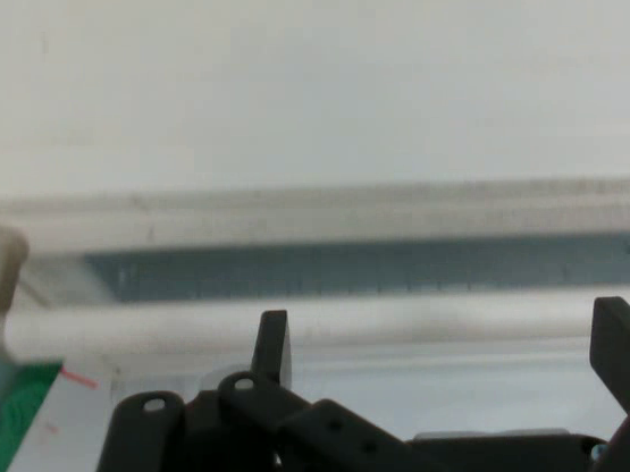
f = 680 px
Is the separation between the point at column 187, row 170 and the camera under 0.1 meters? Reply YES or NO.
NO
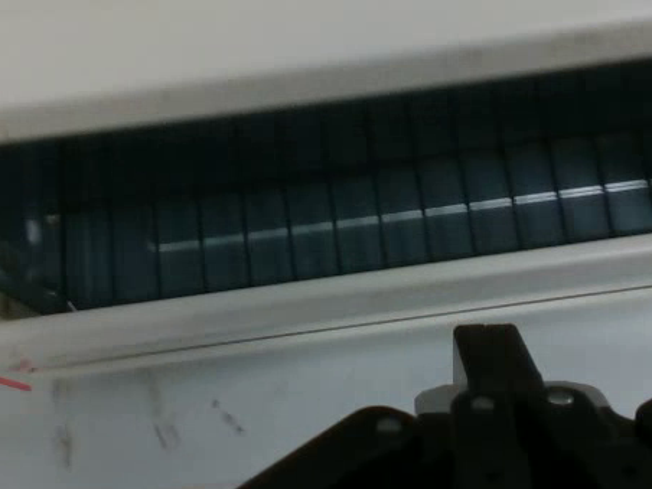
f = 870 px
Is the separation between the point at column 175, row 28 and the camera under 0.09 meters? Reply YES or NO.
NO
